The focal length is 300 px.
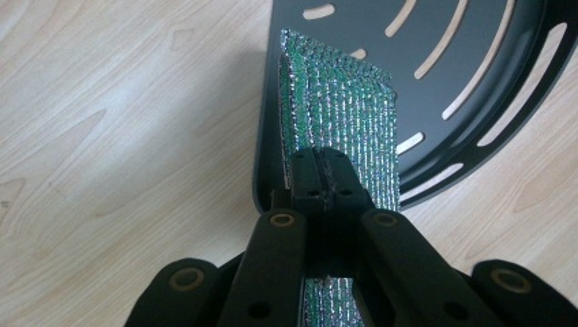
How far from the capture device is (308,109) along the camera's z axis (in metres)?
0.135

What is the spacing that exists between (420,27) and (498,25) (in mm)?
68

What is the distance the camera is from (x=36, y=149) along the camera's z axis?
203mm

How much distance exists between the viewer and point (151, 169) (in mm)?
214

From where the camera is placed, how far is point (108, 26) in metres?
0.203

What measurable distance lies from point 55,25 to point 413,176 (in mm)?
281

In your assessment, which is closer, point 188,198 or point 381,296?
point 381,296

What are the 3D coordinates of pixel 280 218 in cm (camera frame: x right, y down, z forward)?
(-0.2, 1.4, 7.7)

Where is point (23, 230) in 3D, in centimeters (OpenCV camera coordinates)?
(-18.6, 4.7, 20.6)

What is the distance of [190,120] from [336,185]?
159mm

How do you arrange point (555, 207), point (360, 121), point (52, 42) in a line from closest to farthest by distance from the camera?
point (360, 121) → point (52, 42) → point (555, 207)

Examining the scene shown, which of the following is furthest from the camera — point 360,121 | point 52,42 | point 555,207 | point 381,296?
point 555,207

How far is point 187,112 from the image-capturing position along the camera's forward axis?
21.4cm

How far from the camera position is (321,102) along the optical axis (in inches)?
5.58

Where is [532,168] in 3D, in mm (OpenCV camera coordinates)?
(210, 4, 254)

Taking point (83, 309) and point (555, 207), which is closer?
point (83, 309)

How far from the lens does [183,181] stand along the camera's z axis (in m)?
0.218

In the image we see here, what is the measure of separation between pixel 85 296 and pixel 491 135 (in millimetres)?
334

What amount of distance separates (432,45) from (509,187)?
0.138 meters

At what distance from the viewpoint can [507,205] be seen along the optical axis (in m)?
0.253

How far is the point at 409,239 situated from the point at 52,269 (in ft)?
0.823

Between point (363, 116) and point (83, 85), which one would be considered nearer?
point (363, 116)

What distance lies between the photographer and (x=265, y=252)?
2.48 inches
